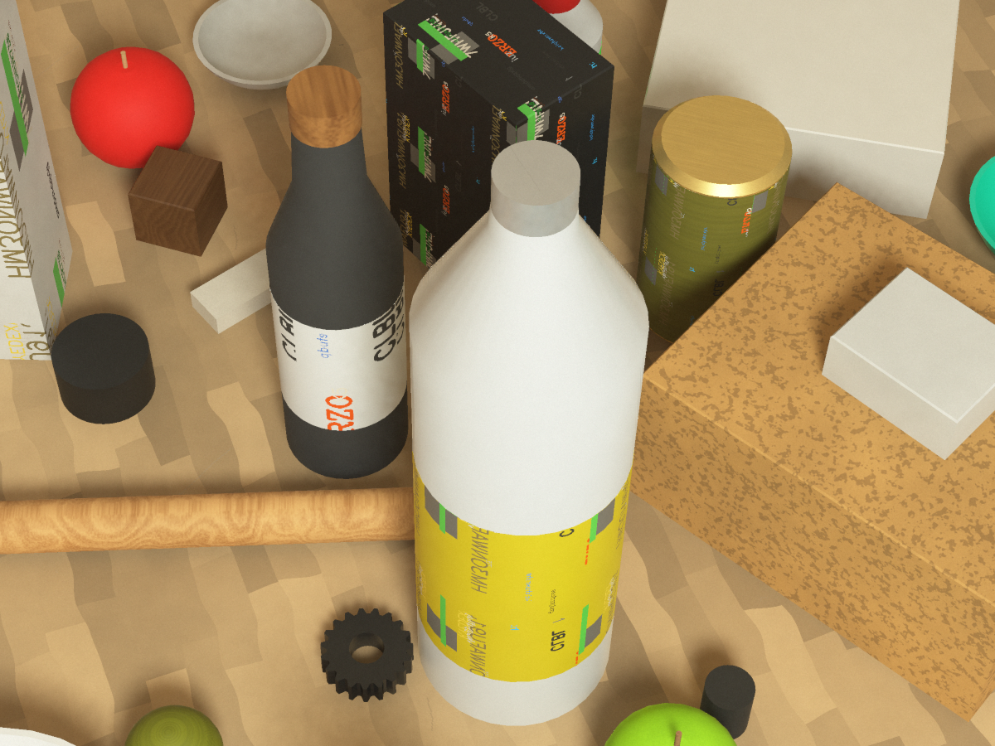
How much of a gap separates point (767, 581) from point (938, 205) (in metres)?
0.265

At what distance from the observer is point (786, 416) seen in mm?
898

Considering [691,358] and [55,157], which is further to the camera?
[55,157]

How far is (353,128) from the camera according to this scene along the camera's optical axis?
32.45 inches

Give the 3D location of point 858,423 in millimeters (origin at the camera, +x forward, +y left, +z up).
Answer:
(897, -159, -22)

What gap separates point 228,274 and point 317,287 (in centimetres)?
18.4

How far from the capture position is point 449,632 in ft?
2.830

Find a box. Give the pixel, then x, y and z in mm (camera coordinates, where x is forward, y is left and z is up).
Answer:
[918, 361], at (882, -182, 5)

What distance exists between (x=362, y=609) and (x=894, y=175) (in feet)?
1.220

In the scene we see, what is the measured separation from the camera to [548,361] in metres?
0.713

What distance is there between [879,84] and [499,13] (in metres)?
0.239

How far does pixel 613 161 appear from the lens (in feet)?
3.661

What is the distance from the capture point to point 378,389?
938mm

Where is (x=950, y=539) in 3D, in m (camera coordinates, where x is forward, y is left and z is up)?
(0.861, -0.191, -0.070)

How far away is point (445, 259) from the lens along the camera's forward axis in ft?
2.415

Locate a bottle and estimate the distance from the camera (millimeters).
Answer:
(337,289), 874 millimeters

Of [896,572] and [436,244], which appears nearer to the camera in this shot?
[896,572]

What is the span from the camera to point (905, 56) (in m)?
1.096

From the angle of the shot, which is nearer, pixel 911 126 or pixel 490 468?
pixel 490 468
